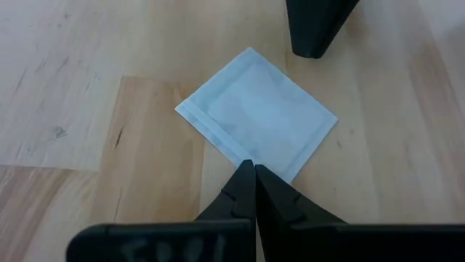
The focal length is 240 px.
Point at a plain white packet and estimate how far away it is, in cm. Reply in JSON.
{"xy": [257, 116], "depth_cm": 10.8}
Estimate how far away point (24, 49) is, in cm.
9.5
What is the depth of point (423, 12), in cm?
15.7
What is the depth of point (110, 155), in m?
0.089
